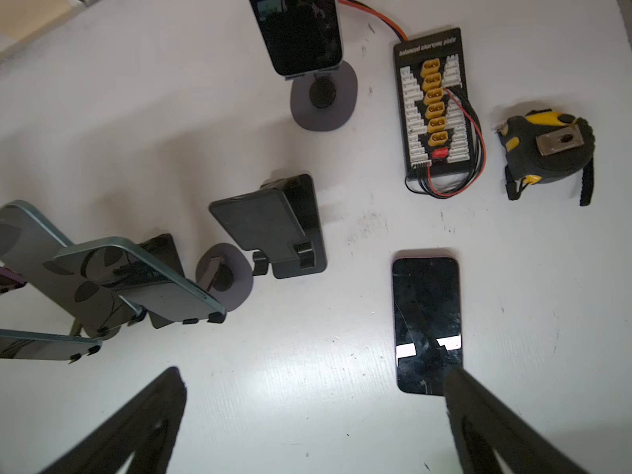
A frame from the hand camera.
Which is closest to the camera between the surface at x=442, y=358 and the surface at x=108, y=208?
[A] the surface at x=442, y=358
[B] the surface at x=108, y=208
[A]
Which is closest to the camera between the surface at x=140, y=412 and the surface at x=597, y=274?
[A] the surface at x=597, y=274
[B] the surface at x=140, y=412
[B]
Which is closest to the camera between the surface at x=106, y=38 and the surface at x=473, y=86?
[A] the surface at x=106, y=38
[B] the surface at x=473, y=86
[B]
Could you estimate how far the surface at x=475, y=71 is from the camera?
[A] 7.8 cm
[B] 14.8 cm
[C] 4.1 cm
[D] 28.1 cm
[D]
